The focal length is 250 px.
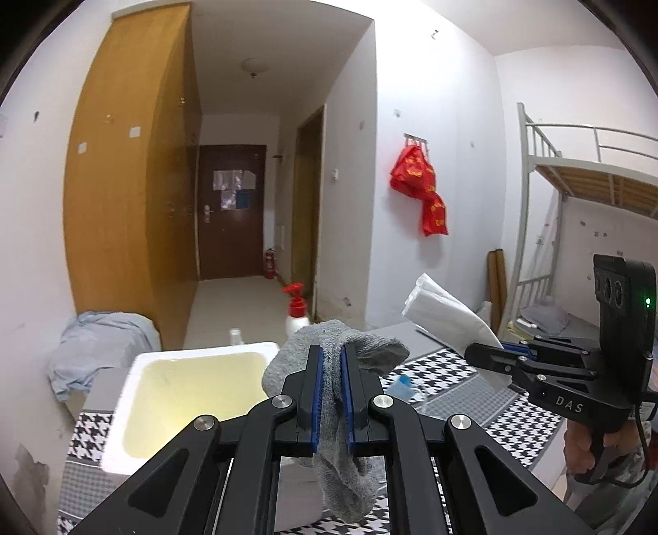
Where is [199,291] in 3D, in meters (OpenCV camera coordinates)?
(-1.746, 0.065, 3.043)

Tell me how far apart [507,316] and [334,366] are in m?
1.59

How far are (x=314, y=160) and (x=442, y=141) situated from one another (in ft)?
4.92

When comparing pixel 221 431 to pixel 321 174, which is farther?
pixel 321 174

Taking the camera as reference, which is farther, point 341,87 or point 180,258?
point 180,258

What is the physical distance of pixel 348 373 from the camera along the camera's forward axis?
94mm

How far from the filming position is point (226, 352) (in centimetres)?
26.6

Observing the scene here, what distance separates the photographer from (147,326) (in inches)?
42.51

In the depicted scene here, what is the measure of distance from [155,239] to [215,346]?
3.334ft

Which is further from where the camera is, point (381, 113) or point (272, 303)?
point (272, 303)

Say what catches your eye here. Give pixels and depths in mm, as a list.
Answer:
- grey sock (341, 460): 95 mm
- open white foam box (135, 416): 155 mm
- mask (403, 389): 339 mm

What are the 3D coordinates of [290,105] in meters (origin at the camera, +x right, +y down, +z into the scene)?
(-0.534, -2.419, 2.733)

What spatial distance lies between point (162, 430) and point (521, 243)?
64.04 inches

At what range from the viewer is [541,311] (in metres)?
1.29

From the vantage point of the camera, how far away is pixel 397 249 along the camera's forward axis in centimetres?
156.1

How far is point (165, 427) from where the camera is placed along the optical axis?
0.22m

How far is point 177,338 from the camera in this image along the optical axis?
1.63 m

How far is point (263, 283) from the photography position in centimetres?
350.2
